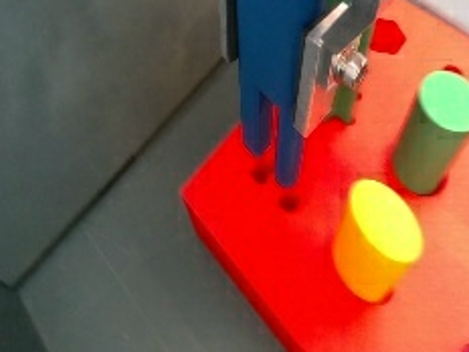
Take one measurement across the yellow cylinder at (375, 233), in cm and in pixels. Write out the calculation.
Real size ≈ 5.3 cm
Endpoints: (340, 277), (403, 200)
Size in the image = √((403 − 340)² + (277 − 200)²) = 99 px
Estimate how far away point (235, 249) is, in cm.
19.2
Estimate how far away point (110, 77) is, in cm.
26.6
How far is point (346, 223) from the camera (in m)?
0.155
